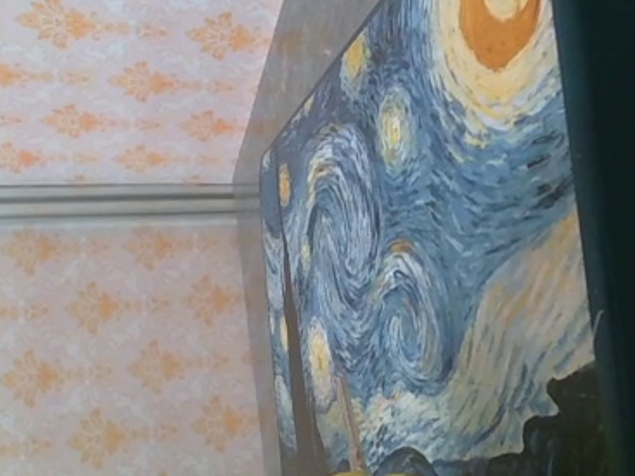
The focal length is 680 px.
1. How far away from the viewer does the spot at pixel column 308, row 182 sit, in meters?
0.184
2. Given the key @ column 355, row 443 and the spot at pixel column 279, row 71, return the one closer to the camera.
key @ column 355, row 443
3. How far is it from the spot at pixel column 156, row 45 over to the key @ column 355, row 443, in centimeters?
48.8
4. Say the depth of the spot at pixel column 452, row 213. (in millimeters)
109
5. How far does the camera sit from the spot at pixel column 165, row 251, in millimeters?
806
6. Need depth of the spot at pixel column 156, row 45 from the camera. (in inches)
22.7
